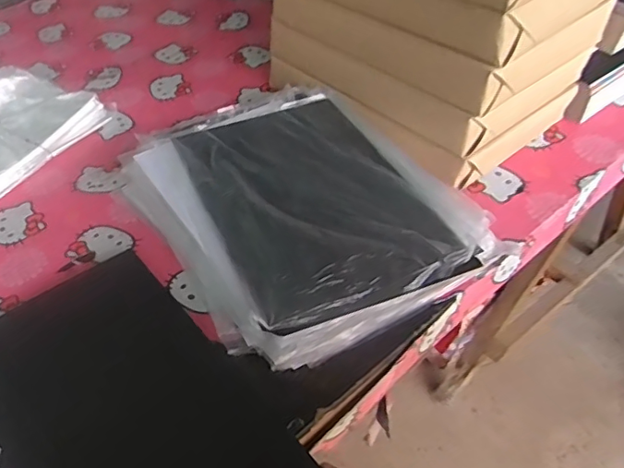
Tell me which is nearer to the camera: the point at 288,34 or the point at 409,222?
the point at 409,222

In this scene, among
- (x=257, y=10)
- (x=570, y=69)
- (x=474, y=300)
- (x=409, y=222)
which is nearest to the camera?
(x=409, y=222)

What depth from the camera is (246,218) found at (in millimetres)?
661

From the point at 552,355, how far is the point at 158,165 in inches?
54.95

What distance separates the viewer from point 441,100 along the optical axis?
0.75m

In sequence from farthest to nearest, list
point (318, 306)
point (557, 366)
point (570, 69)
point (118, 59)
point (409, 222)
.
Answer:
1. point (557, 366)
2. point (118, 59)
3. point (570, 69)
4. point (409, 222)
5. point (318, 306)

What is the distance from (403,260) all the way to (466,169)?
211 millimetres

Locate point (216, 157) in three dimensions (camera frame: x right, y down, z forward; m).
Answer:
(-0.135, -0.106, 0.752)

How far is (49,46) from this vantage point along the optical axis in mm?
1130

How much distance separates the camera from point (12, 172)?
78.2 cm

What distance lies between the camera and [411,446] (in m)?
1.45

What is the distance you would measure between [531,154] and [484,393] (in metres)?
0.91

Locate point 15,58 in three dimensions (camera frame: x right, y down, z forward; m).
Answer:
(-0.624, -0.370, 1.081)

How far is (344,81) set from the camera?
856mm

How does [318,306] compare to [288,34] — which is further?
[288,34]

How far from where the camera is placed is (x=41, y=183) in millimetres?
784

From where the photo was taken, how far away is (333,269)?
2.038 feet

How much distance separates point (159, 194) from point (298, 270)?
0.757ft

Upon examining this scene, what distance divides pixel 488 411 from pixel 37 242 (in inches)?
51.05

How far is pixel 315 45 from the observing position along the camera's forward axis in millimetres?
864

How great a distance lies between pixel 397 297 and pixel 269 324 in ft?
0.48

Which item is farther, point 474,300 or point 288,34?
point 474,300

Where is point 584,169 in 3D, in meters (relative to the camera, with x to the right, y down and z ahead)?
(0.385, -0.091, 0.873)
